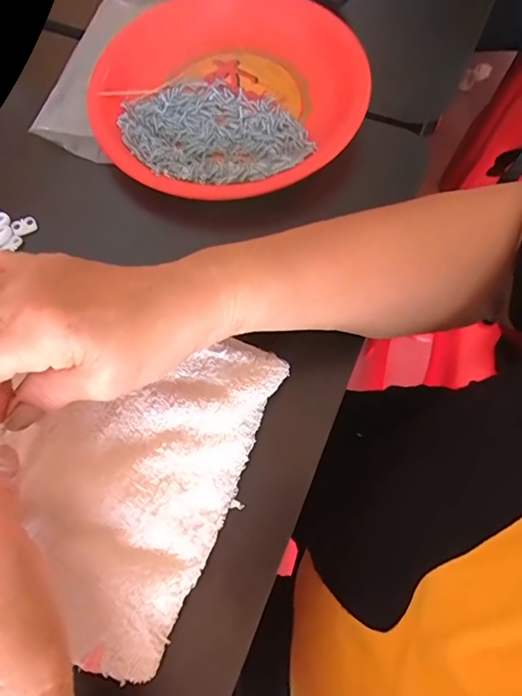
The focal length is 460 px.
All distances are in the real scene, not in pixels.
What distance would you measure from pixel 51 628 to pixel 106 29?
0.536 meters

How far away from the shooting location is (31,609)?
0.578ft

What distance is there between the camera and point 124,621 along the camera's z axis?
230 millimetres

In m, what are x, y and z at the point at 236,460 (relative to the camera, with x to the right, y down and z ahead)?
(-0.014, 0.066, 0.269)

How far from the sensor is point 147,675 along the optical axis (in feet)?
0.752

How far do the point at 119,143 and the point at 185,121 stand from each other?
0.059 meters

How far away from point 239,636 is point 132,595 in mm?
61

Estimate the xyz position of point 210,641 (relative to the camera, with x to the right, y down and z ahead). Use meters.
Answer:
(-0.026, 0.153, 0.242)

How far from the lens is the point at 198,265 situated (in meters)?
0.243

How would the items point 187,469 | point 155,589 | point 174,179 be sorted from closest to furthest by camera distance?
point 155,589, point 187,469, point 174,179

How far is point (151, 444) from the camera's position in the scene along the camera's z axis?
271mm

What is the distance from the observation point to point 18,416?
23.7cm

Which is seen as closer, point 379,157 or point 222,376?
point 222,376

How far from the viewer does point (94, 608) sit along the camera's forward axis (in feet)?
0.770

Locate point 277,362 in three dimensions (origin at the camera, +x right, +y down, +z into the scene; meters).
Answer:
(0.010, 0.009, 0.292)

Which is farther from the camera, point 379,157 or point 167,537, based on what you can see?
point 379,157

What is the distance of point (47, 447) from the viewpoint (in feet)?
0.899

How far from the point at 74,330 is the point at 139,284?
40mm

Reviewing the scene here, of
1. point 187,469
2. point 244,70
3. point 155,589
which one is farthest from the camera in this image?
point 244,70

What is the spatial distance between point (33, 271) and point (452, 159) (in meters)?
1.282

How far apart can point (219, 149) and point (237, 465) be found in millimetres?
257

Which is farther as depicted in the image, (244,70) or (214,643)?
(244,70)

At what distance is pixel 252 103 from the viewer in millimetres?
391
